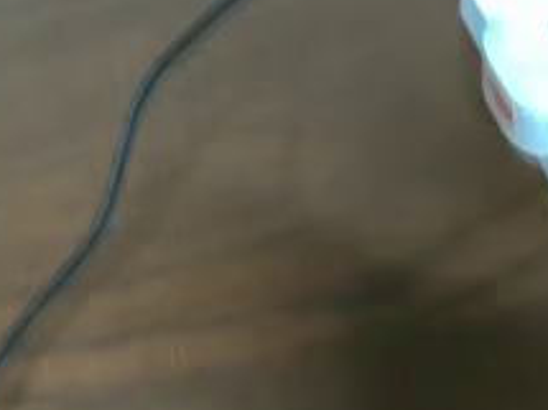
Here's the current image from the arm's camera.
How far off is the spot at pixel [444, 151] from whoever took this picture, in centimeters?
34.2 cm.
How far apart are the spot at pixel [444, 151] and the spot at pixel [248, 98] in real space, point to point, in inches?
3.6 in.
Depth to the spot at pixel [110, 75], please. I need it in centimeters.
39.9 cm.
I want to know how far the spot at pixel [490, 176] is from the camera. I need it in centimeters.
33.2 cm.
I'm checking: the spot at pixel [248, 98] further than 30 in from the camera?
No.
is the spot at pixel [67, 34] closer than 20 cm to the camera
No.
